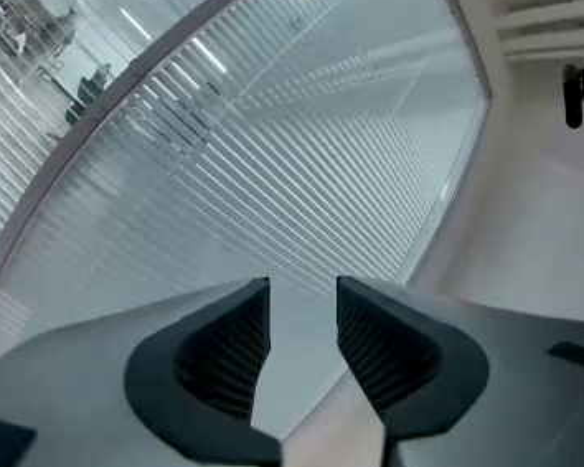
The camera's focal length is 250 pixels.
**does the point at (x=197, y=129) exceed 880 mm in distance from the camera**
nope

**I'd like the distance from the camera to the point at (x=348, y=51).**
473 mm

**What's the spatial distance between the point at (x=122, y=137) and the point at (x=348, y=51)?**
521 mm

